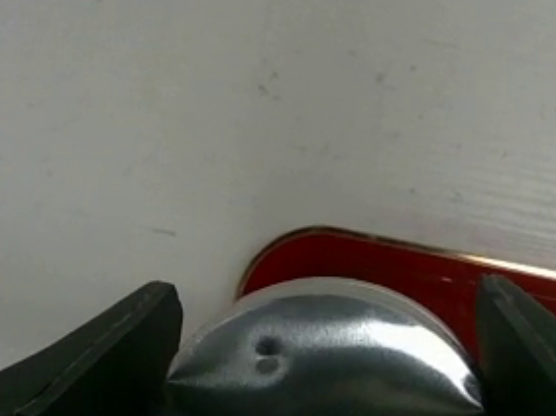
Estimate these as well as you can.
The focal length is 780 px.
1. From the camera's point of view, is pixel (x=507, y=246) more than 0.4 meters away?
no
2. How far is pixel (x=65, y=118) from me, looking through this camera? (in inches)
12
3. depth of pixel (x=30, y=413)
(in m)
0.09
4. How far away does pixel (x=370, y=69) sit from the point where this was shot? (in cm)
29
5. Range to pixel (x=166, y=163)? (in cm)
30
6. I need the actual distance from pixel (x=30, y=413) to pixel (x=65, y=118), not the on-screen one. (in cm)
24
